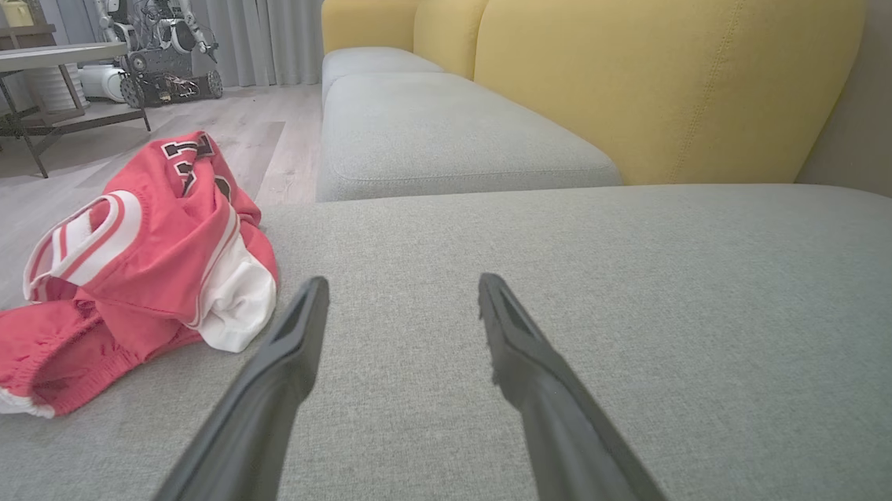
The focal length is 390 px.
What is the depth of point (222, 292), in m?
0.248
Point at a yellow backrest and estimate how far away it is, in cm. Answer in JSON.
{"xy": [668, 72], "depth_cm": 64.3}
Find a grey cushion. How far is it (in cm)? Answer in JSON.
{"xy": [645, 324], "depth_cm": 26.8}
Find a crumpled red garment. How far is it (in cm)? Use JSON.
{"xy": [142, 261], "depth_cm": 21.9}
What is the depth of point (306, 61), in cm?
341.7
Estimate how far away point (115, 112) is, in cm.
255.6
